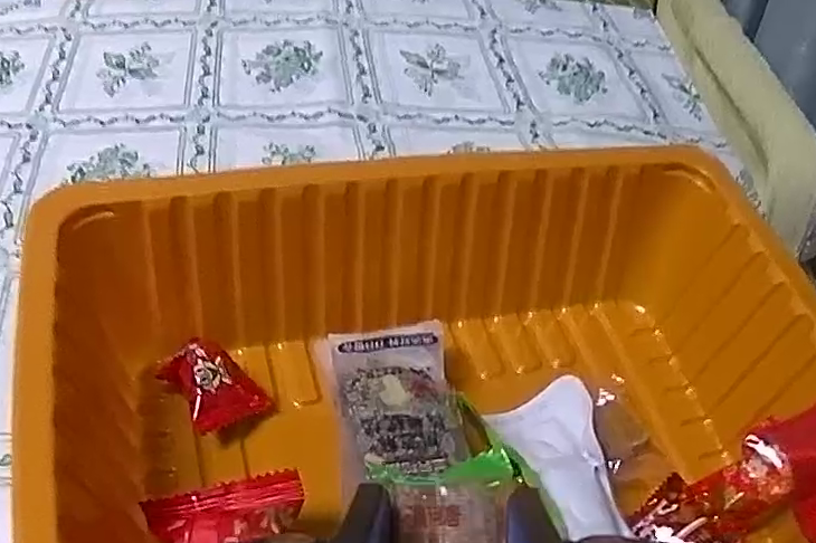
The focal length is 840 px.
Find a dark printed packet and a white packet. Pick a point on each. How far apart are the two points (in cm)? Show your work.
Dark printed packet: pixel (395, 407), depth ~ 27.7 cm
White packet: pixel (571, 451), depth ~ 27.8 cm
Difference in the image plane ~ 6.2 cm
Depth difference = 27.8 - 27.7 = 0.1 cm
Straight-line distance = sqrt(difference in the image plane**2 + depth difference**2) = sqrt(6.2**2 + 0.1**2) = 6.2 cm
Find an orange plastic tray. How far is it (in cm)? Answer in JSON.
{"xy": [364, 222], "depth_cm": 30.1}
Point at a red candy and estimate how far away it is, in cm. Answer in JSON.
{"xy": [210, 384], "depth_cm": 27.7}
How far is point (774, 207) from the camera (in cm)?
85.5
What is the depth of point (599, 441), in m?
0.290
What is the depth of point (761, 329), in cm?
30.5
